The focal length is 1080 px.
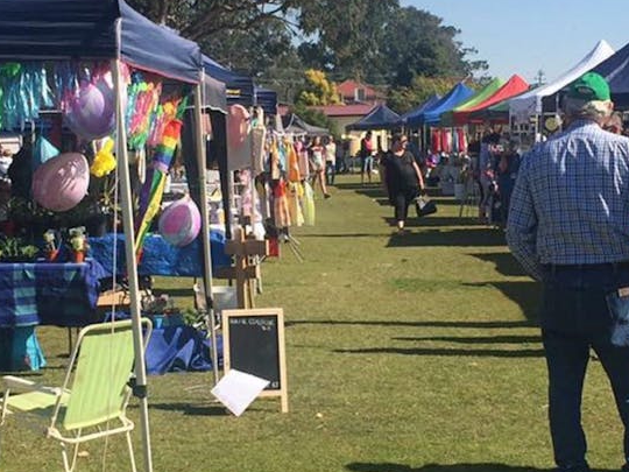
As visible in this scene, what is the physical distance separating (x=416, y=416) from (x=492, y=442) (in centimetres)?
73

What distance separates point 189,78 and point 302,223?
13203 millimetres

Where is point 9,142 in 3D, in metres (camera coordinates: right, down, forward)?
(-6.85, -2.09, 24.27)

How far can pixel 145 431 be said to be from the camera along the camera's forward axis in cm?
478

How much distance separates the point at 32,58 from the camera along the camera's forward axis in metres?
4.78

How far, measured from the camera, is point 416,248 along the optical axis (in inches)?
661

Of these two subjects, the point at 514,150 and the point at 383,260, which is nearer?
the point at 383,260

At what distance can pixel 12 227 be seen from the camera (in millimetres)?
10686

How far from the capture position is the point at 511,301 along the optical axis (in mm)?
11288

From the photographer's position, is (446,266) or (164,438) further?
(446,266)

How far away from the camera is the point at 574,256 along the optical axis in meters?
4.79

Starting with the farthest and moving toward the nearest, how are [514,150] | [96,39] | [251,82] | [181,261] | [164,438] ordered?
[514,150] → [251,82] → [181,261] → [164,438] → [96,39]

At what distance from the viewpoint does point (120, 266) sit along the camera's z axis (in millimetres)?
9413

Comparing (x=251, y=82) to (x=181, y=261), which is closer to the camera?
(x=181, y=261)

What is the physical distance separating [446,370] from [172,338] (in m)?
2.13

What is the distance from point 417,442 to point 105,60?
9.28 ft

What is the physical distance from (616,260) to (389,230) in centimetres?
1543

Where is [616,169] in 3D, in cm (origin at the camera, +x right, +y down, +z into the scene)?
(133, -29, 473)

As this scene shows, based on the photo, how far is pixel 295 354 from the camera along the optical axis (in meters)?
8.65

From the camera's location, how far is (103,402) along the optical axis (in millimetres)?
5225

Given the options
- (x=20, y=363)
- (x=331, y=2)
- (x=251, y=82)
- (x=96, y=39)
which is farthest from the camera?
(x=331, y=2)

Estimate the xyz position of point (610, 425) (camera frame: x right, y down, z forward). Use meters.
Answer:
(1.75, 1.12, 6.33)

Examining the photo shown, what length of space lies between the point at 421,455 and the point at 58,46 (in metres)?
2.89
